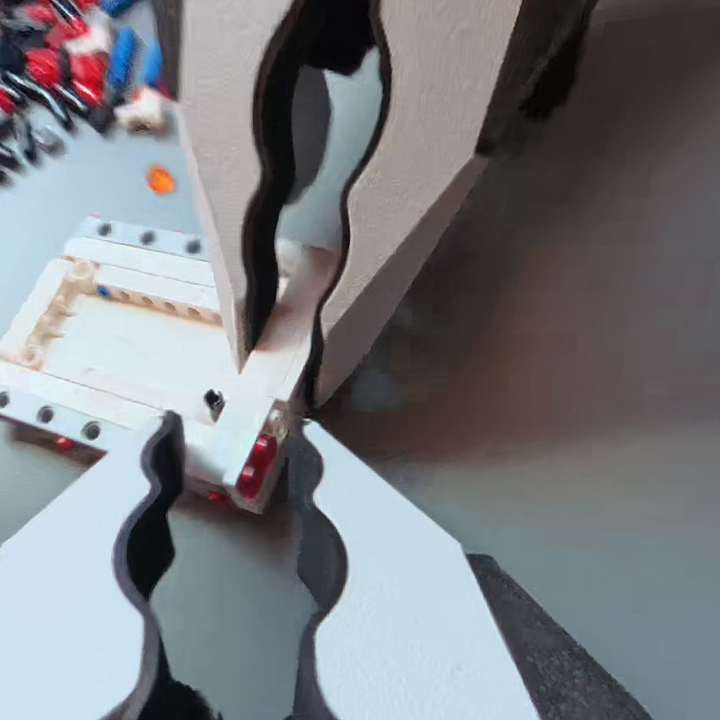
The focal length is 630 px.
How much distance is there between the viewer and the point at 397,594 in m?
0.086

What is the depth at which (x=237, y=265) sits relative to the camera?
0.499ft

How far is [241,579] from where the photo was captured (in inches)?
6.13

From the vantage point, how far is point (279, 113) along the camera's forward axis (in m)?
0.154

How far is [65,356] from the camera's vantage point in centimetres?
17.6

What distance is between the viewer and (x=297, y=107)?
6.84 inches

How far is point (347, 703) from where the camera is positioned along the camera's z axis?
0.067 m

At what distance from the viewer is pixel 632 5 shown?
0.244 meters

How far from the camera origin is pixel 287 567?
158 mm
